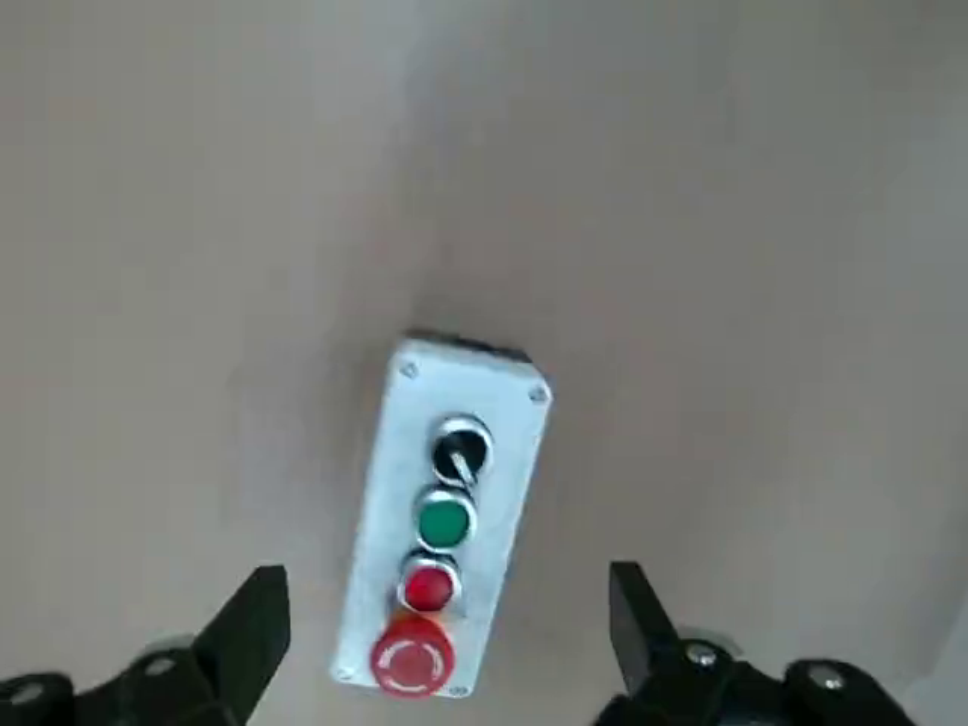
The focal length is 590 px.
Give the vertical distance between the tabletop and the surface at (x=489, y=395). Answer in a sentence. It's 0.065 meters up.
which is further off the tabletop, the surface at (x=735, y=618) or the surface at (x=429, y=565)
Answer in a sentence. The surface at (x=429, y=565) is higher.
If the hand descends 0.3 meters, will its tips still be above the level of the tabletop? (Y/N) N
